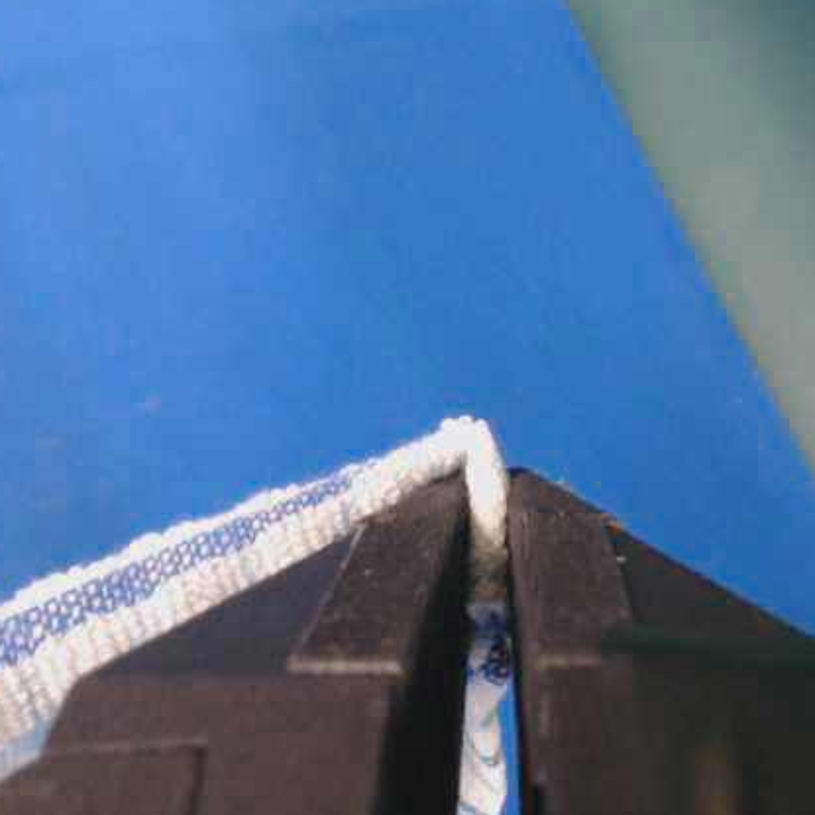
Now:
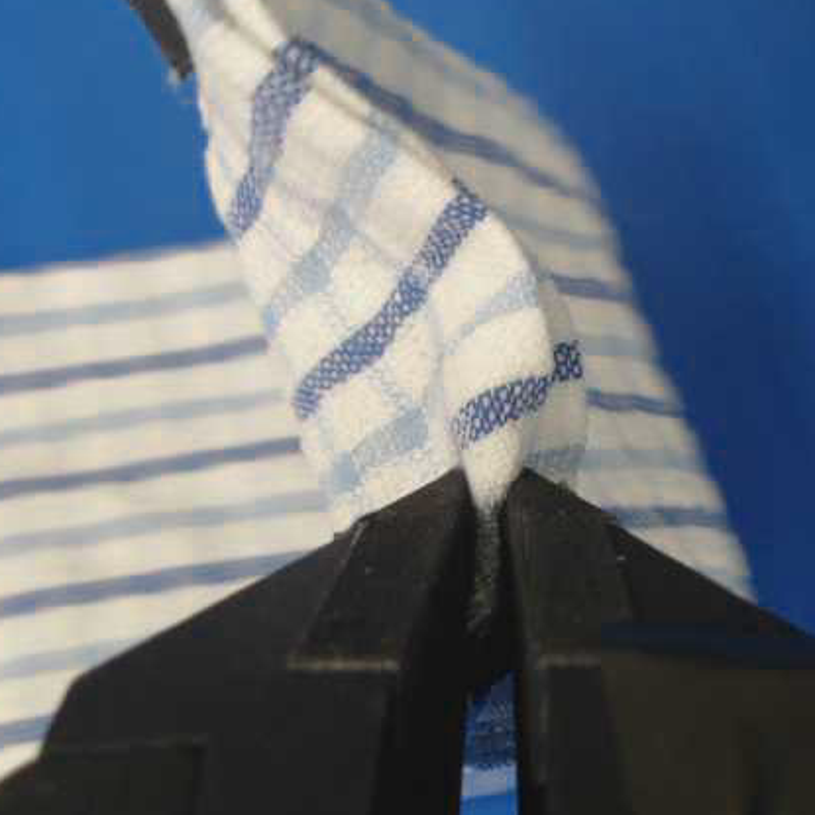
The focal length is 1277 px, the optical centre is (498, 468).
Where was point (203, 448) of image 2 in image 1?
out of view
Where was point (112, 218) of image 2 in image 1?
out of view
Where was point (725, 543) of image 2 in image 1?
out of view
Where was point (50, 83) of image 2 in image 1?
out of view
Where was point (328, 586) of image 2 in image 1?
on the gripper
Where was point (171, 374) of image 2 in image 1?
out of view
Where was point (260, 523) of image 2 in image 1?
out of view
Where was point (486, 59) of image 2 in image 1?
out of view
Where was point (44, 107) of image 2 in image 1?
out of view
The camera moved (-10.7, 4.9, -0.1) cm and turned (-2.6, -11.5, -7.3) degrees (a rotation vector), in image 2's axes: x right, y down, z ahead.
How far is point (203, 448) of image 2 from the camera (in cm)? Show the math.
Match in image 1: out of view, so can't triangulate
Estimated depth ≈ 27.1 cm
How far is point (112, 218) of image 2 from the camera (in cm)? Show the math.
Match in image 1: out of view, so can't triangulate
Estimated depth ≈ 30.8 cm
